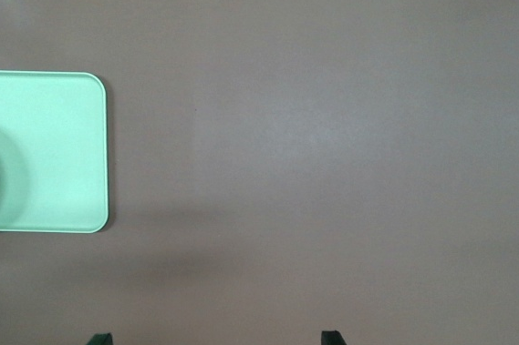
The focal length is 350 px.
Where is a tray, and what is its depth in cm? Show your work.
Position in the image: (39, 121)
Endpoints: (27, 72), (27, 230)
Span in the image = 230 − 72 = 158 px
True span ≈ 26.5 cm
Distance from the camera = focal length × true span / span in the image = 350 × 26.5 / 158 = 58.7 cm
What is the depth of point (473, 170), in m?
0.594
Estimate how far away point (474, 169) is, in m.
0.594
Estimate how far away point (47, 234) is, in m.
0.610
